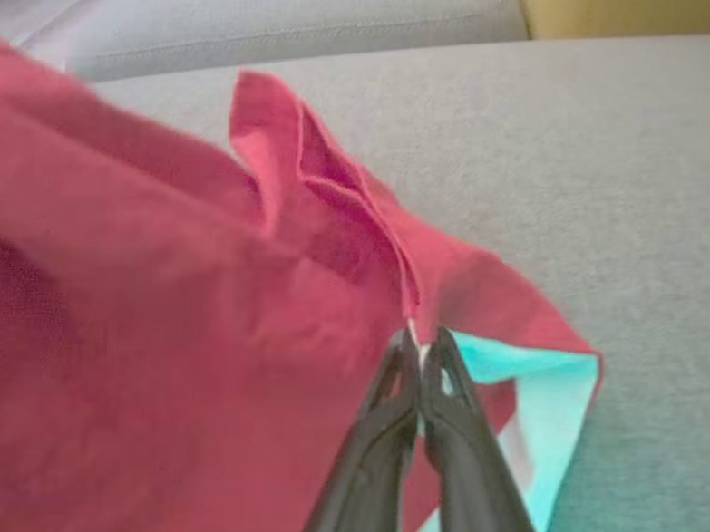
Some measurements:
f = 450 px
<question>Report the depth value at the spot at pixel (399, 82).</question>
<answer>roughly 288 mm</answer>
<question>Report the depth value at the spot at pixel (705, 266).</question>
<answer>roughly 153 mm</answer>
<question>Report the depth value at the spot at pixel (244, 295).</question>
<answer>roughly 161 mm</answer>
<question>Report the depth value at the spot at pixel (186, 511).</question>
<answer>roughly 132 mm</answer>
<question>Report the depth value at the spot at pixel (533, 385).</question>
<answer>roughly 131 mm</answer>
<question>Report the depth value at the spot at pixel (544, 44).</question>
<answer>roughly 313 mm</answer>
